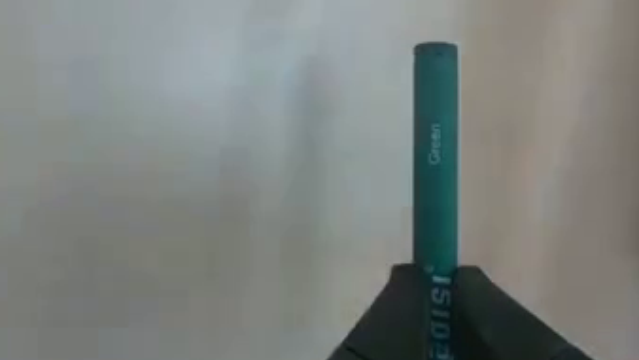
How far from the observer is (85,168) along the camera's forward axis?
0.364 feet

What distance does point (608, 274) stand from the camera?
0.585 ft

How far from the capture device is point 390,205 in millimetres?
140

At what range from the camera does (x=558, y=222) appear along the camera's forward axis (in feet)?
0.544

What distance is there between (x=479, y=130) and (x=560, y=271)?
5.2cm

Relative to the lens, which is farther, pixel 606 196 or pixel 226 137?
pixel 606 196

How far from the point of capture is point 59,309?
11.2 cm

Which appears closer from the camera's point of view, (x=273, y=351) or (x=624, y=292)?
(x=273, y=351)

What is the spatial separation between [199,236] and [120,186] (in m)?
0.018

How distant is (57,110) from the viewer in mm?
108

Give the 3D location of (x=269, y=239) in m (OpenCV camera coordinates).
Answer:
(-0.010, 0.012, 0.128)

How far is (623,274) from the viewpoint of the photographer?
0.596 feet

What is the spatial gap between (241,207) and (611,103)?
112mm

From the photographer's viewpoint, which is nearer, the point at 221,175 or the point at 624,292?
the point at 221,175

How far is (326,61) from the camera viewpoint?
0.129 meters

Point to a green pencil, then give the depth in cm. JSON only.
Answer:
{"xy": [435, 156], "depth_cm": 10.0}

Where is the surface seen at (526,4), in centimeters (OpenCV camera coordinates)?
(5.2, -4.4, 15.2)

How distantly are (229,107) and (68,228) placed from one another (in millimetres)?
36
